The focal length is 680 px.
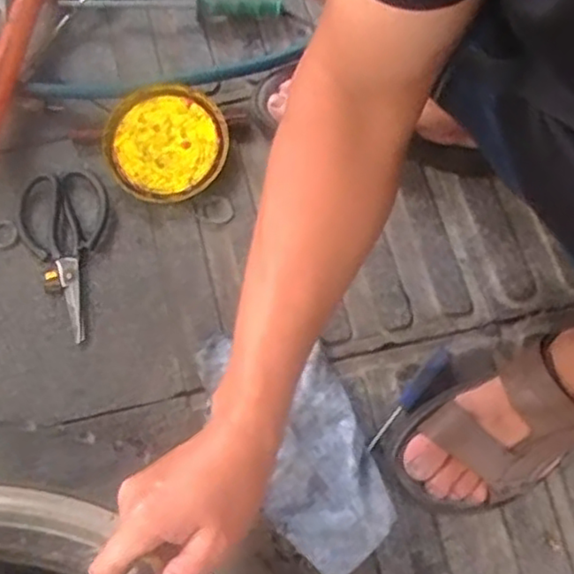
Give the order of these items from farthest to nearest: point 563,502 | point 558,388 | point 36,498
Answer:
point 563,502 → point 558,388 → point 36,498

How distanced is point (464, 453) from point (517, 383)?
7.5 centimetres

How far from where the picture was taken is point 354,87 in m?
0.39

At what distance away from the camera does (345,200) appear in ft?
1.39

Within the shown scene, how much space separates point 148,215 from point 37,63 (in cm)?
21.9

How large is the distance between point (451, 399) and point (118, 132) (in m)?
0.42

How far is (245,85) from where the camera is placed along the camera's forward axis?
0.74m

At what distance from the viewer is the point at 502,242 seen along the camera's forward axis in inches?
27.48

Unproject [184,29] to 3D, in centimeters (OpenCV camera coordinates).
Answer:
(-11.8, -29.4, 76.3)

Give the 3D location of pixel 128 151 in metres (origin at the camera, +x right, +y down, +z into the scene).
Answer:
(-0.164, -0.141, 0.690)

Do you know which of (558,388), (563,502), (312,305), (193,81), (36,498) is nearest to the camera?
(312,305)

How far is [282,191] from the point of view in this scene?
42.1 cm

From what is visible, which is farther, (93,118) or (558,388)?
(93,118)

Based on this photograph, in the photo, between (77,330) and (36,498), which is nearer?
(36,498)

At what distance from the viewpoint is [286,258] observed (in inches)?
16.66

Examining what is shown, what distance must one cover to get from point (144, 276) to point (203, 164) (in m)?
0.13

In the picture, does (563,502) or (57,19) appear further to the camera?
(57,19)

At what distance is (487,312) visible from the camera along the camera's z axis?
0.67 metres

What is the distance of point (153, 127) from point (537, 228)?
0.40m

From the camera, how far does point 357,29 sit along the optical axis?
363 mm

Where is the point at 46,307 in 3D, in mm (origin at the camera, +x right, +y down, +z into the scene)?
(-239, 21, 655)

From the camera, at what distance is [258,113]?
72.6cm

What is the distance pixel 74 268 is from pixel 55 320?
0.179 feet
